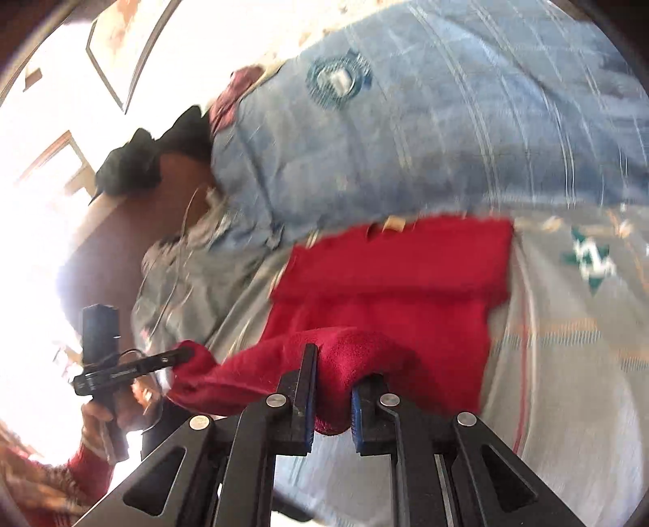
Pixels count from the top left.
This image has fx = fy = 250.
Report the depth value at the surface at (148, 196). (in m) ~0.651 metres
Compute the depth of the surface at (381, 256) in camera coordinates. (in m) ~0.362 metres
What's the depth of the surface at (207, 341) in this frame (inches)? ~19.1 inches
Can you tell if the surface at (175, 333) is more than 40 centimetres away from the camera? yes
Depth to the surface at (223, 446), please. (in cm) ~6.2 centimetres
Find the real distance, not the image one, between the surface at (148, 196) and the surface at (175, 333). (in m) ~0.526 metres
